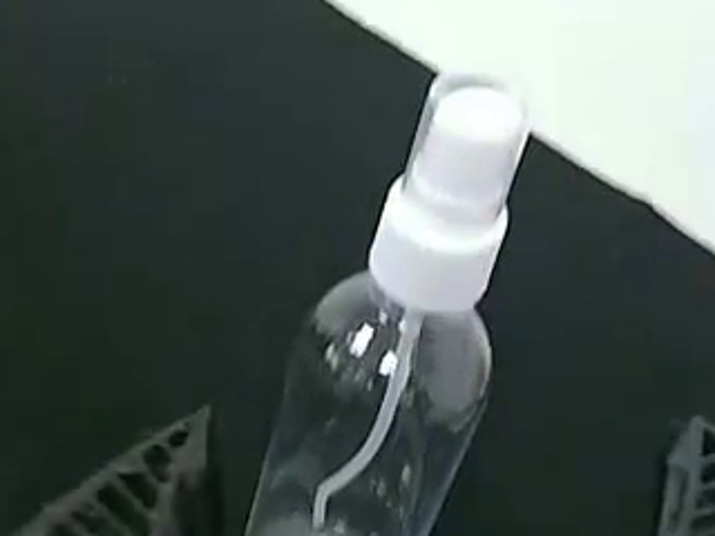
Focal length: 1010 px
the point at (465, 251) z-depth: 7.0 in
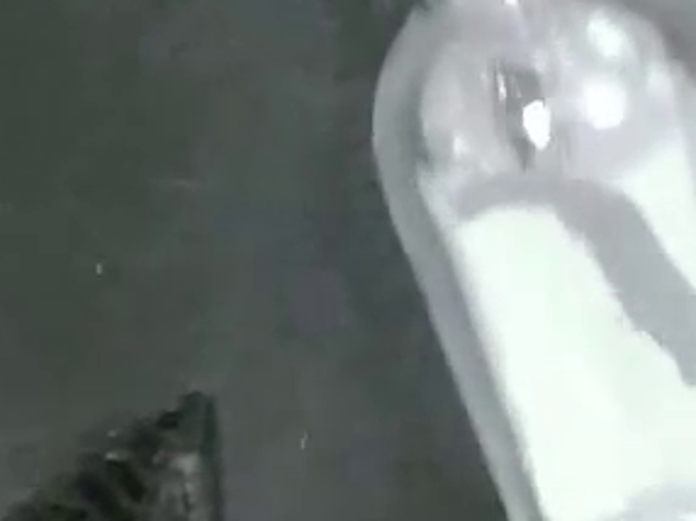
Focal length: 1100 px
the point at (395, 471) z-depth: 7.2 in
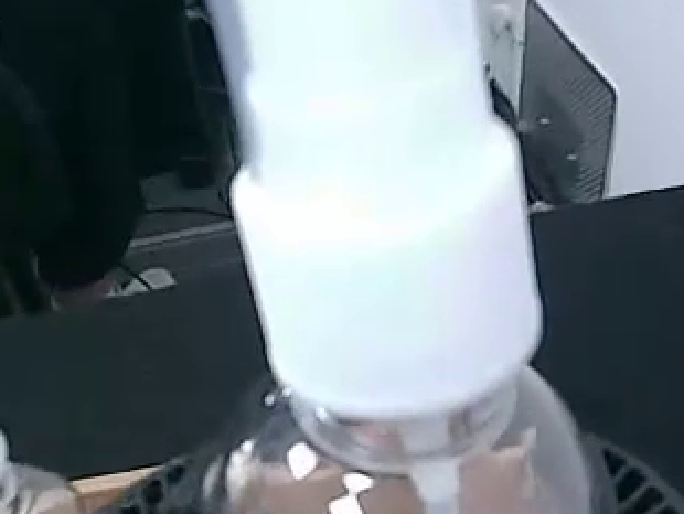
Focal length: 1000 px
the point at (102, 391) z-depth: 14.4 in
